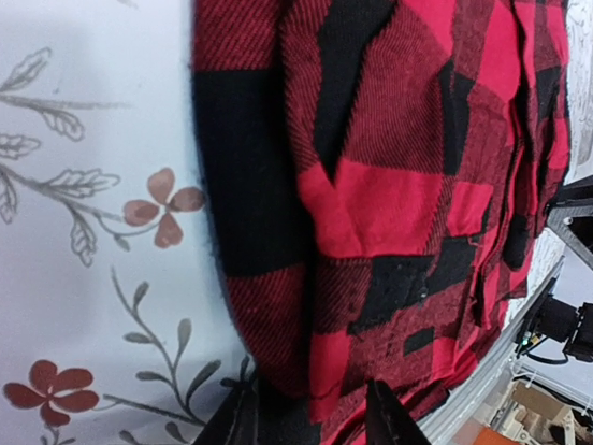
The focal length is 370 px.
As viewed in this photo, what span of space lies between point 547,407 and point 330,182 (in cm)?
115.5

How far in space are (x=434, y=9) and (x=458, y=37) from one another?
0.023m

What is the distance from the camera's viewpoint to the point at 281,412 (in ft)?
0.303

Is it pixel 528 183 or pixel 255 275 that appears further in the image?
pixel 528 183

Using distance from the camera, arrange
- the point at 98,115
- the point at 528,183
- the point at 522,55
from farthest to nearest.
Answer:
the point at 528,183 > the point at 522,55 > the point at 98,115

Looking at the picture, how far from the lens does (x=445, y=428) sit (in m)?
0.304

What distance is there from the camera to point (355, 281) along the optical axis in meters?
0.078

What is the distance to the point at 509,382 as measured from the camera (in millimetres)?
643

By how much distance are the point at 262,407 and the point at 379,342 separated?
3.8 centimetres

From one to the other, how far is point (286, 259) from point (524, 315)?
0.488 meters

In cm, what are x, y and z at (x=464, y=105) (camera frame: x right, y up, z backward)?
(5.6, 3.8, -10.8)

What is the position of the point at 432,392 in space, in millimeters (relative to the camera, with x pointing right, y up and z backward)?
(74, -95, -179)

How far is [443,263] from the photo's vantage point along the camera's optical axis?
0.391 ft

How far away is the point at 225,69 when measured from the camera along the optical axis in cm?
5.8

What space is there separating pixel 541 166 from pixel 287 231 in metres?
0.189

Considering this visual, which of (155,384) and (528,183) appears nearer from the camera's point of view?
(155,384)

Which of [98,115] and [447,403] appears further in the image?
[447,403]

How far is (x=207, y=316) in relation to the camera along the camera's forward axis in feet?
0.259

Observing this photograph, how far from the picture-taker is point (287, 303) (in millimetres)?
80

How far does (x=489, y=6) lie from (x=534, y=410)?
1.186 meters

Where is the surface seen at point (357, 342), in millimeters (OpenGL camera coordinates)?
(15, -31, -89)

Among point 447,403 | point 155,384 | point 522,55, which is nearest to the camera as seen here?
point 155,384

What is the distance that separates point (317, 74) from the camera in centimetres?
6.5
